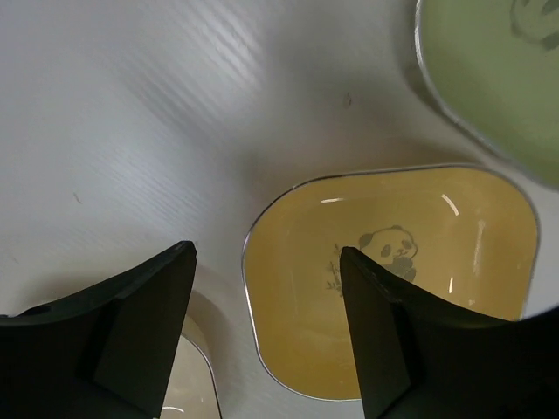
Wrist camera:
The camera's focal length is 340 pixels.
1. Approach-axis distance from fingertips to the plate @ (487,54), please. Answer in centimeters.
7.8 cm or so.
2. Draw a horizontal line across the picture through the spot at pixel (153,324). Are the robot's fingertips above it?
Yes.
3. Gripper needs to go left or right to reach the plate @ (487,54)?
Looks like right.
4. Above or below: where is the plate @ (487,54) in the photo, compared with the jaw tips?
The plate @ (487,54) appears above the jaw tips in the photo.
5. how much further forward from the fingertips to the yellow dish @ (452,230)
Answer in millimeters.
Roughly 32 mm.
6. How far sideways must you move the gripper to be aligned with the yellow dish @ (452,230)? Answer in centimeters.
That's 10.2 cm right.
